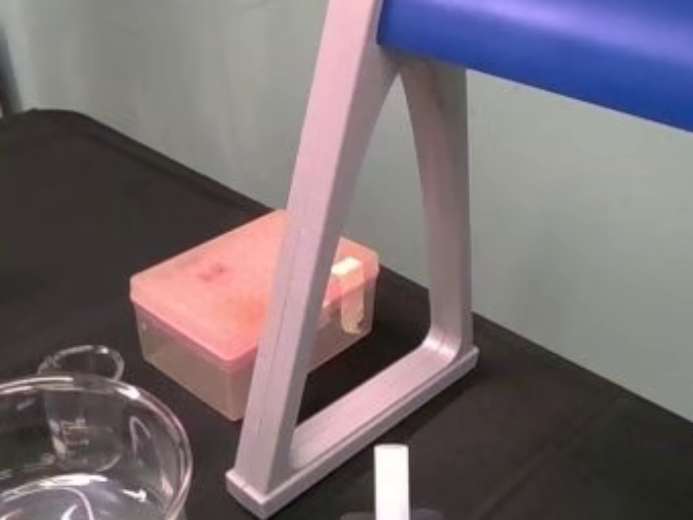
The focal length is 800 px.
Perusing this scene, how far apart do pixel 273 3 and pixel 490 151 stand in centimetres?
33.2

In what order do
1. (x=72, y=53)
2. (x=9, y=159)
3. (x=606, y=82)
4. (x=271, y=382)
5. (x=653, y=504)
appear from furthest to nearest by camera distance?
(x=72, y=53) → (x=9, y=159) → (x=653, y=504) → (x=271, y=382) → (x=606, y=82)

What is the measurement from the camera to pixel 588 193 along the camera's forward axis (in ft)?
2.40

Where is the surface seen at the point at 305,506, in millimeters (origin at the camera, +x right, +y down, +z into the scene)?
(-19, 113, 368)

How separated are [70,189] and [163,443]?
42.9 cm

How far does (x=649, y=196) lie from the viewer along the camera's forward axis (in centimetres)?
68.7

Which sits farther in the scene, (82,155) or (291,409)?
(82,155)

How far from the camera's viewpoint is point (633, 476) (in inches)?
15.30

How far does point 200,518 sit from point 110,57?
3.429 ft

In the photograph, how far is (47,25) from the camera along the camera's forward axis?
4.506ft

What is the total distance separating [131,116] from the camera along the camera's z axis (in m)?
1.28

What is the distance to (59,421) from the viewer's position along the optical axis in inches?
10.53

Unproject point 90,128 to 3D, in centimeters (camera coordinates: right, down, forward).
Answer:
(-23.9, -12.2, 74.2)

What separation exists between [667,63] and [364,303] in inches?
10.31

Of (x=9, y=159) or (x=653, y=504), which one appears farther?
(x=9, y=159)

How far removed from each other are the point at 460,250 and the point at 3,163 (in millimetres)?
451

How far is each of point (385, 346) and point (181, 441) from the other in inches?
9.37

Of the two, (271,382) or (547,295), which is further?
(547,295)

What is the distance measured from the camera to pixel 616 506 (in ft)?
1.22

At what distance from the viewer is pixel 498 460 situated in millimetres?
397

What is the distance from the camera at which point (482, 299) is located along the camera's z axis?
34.65 inches

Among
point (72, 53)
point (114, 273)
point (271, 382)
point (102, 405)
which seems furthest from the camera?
point (72, 53)

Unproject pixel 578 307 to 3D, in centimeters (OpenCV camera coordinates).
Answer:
(22.8, 4.7, 79.1)
